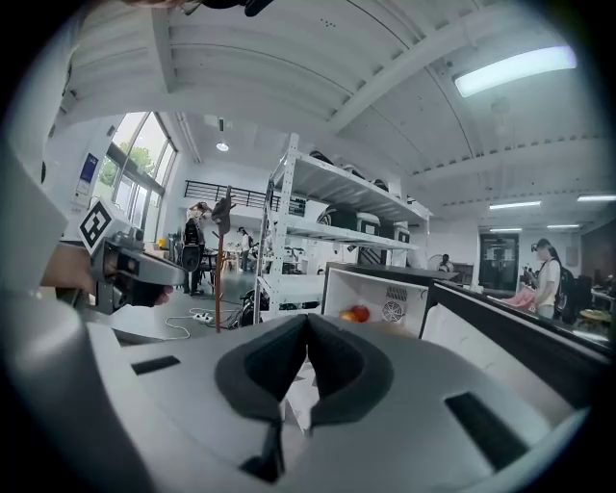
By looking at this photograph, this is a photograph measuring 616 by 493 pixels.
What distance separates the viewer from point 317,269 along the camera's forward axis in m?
5.263

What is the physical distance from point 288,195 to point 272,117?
135.4 centimetres

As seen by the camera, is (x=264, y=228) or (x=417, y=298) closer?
(x=417, y=298)

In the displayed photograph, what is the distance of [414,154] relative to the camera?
1759mm

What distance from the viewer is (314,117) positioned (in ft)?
4.628

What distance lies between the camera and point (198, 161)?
194.63 inches

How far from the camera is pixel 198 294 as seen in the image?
7.103 feet

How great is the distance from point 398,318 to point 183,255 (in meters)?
2.898

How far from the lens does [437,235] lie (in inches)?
153.61

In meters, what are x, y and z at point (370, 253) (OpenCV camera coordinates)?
(2.247, 0.355, 4.988)

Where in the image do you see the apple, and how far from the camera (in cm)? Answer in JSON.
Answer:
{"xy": [359, 314], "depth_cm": 56.0}

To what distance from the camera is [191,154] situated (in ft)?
14.556

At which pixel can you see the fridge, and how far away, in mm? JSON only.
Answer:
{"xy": [380, 295], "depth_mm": 568}

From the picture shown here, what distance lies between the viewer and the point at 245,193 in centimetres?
586.5

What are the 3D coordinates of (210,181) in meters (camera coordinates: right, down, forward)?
(-4.190, -2.687, 5.297)

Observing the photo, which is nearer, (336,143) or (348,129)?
(348,129)

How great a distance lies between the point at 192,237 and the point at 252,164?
467.6 centimetres

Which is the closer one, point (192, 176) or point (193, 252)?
point (193, 252)

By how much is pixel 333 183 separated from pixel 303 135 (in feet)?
3.346
